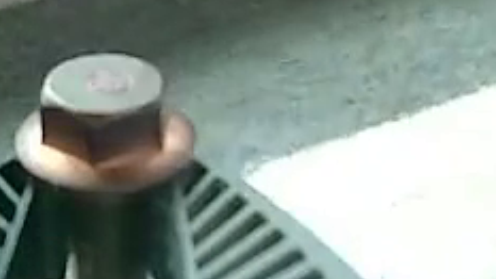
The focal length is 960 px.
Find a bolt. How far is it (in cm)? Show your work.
Location: (101, 101)
Endpoints: (41, 109), (160, 109)
Span in pixels = 160 − 41 = 119 px
Real span ≈ 1.4 cm
Distance from the camera = focal length × real span ÷ span in pixels = 960 × 1.4 ÷ 119 = 11.3 cm
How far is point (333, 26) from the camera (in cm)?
48.3
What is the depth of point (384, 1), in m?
0.489
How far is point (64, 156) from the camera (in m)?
0.109
